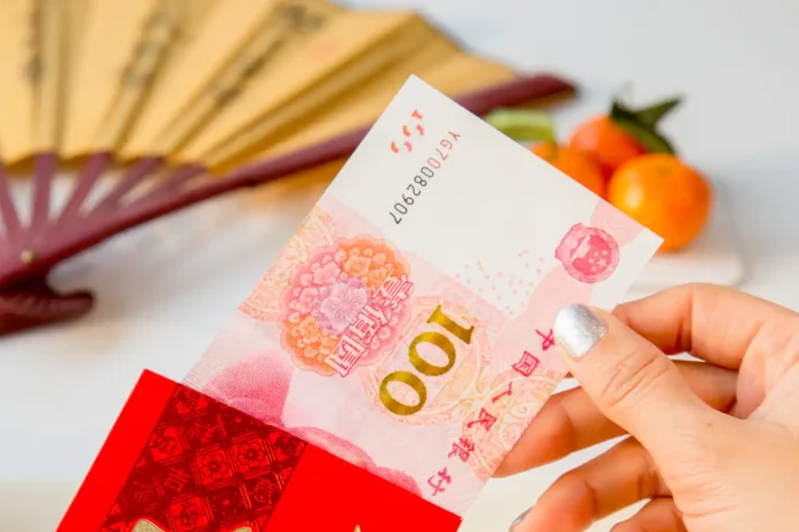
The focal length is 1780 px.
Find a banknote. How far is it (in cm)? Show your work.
Location: (422, 299)
Opposite edges: (283, 428), (561, 175)
Span in pixels = sqrt((561 - 283)^2 + (428 - 175)^2) = 376 px
Actual span: about 9.7 cm
Depth = focal length * actual span / span in pixels = 1780 * 9.7 / 376 = 45.9 cm
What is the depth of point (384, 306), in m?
0.458
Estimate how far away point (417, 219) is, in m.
0.457
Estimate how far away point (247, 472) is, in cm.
44.9
